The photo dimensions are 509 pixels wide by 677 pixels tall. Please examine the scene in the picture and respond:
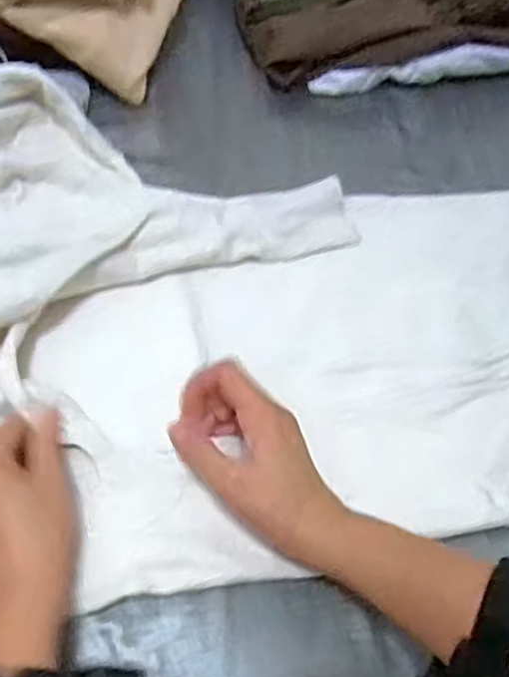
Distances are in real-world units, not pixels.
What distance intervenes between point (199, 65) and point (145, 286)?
0.879 ft

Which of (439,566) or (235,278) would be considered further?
(235,278)

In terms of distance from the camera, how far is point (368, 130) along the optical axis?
674mm

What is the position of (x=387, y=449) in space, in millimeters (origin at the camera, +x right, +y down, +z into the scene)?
(90, 75, 489)

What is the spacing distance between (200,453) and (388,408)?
15.2cm

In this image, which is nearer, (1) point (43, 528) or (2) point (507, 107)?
(1) point (43, 528)

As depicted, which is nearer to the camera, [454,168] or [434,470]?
[434,470]

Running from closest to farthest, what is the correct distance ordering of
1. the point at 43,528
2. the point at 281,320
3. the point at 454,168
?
the point at 43,528 → the point at 281,320 → the point at 454,168

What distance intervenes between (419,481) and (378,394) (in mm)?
66

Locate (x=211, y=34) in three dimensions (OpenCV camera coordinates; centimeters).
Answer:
(-4.3, -29.7, 70.8)

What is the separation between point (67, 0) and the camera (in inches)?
23.15

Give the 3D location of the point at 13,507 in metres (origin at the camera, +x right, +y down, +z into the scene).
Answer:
(-0.130, 0.091, 0.379)

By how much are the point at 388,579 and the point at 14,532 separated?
199mm

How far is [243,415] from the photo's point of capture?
42.8cm

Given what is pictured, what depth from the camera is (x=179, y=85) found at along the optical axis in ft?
2.18

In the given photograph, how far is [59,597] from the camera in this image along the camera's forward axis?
1.223 feet

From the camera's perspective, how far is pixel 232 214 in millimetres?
565

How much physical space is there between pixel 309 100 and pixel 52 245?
0.981 feet

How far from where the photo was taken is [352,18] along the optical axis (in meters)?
0.69

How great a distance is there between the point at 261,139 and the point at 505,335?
0.28m

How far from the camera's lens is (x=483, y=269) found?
0.57m

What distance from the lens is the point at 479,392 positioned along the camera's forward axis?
0.51m

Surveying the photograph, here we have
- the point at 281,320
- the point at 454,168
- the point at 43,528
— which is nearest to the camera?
the point at 43,528
